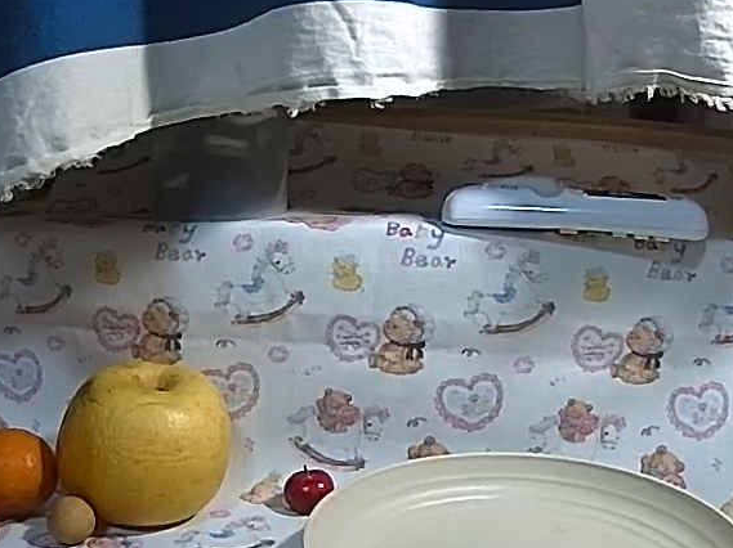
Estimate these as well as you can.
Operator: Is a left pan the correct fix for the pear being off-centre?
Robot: Yes.
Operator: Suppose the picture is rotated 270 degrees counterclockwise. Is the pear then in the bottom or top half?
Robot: Top.
